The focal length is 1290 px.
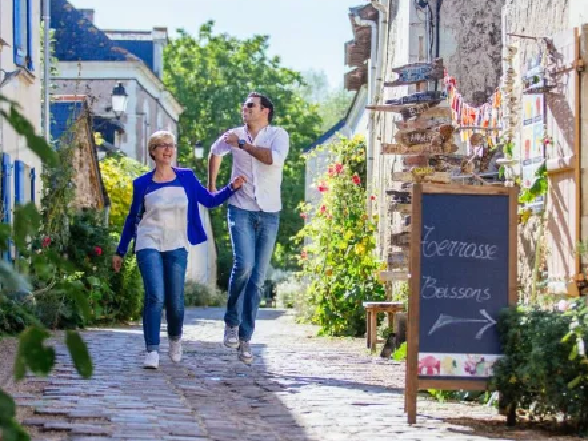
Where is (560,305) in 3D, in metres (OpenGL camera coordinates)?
(1.53, -0.49, -7.37)

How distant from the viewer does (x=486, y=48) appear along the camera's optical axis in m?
15.1

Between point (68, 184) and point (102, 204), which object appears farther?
point (102, 204)

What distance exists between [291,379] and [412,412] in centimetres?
220

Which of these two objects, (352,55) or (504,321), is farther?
(352,55)

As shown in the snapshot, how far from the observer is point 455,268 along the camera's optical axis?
269 inches

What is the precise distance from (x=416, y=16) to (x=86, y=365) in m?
12.2

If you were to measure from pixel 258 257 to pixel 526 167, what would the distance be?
209cm

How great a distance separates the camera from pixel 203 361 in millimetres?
9861

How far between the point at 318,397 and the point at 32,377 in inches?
75.1

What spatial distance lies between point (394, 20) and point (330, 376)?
990 cm

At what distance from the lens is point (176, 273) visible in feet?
29.2

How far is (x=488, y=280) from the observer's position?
22.5 feet

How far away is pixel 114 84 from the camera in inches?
1533

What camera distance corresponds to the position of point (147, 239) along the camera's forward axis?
8850mm

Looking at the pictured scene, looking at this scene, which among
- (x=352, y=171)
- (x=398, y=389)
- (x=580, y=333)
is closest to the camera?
(x=580, y=333)

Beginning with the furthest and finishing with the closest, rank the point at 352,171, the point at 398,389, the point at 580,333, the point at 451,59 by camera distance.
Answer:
1. the point at 352,171
2. the point at 451,59
3. the point at 398,389
4. the point at 580,333

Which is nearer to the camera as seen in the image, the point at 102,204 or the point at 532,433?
the point at 532,433

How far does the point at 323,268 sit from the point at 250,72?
3782 centimetres

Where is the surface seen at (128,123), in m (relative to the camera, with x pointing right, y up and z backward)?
(-5.03, 2.96, -39.42)

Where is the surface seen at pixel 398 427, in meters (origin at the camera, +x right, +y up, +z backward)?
(0.53, -1.05, -6.55)

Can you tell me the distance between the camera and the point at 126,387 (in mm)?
7884

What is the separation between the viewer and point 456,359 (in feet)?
22.2
